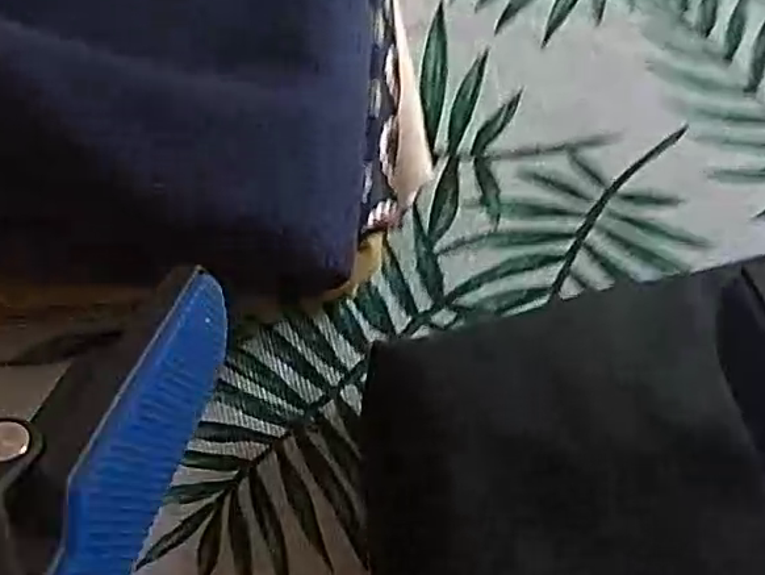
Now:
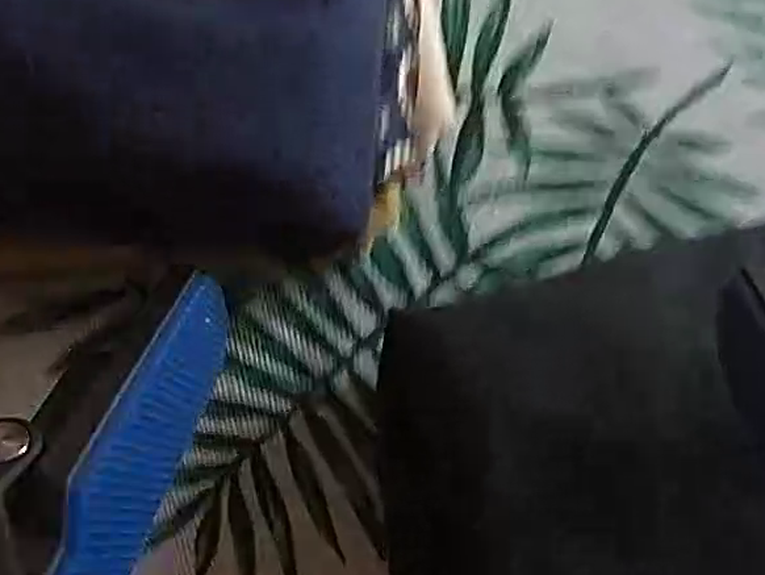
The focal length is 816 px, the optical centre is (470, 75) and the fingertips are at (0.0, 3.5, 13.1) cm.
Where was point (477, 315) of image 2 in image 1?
[453, 348]
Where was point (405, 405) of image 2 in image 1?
[388, 433]
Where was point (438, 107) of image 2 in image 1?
[417, 165]
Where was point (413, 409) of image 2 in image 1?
[395, 437]
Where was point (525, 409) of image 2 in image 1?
[498, 432]
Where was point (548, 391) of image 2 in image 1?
[519, 415]
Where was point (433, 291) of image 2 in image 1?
[412, 329]
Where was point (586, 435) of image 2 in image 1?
[557, 455]
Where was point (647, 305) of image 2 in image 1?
[604, 339]
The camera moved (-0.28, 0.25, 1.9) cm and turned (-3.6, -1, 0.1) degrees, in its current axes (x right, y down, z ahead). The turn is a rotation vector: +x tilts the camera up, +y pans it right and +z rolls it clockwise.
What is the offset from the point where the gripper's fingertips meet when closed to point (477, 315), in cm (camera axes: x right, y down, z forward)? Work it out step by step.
In image 1: (453, 348)
Lens distortion: too large to triangulate
Depth ≈ 14.8 cm
Right of the camera = (x - centre x) · depth / focal length = (477 - 470) · 14.8 / 816 = 0.1 cm
Down from the camera = (y - centre y) · depth / focal length = (315 - 75) · 14.8 / 816 = 4.4 cm
Offset = (right, down, depth) - fingertips = (0.1, 4.4, 14.8) - (0.0, 3.5, 13.1) = (0.1, 0.9, 1.7) cm
Would closing now pinch that exact spot? maybe
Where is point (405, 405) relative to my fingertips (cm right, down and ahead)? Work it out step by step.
In image 1: (388, 433)
Lens distortion: too large to triangulate
Depth ≈ 14.1 cm
Right of the camera ≈ -1.2 cm
Down from the camera ≈ 6.1 cm
Offset = (right, down, depth) - fingertips = (-1.2, 6.1, 14.1) - (0.0, 3.5, 13.1) = (-1.2, 2.6, 1.0) cm
Would closing now pinch that exact spot? no
